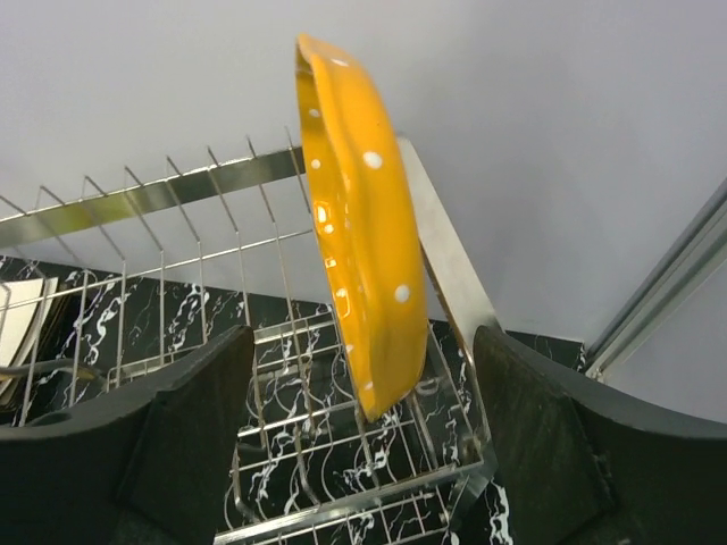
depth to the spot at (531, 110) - 13.4 inches.
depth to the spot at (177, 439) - 3.5 inches.
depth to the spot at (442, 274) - 8.1 inches.
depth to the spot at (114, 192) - 12.9 inches.
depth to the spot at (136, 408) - 3.0 inches.
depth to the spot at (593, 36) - 11.3 inches.
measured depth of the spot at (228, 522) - 20.9 inches.
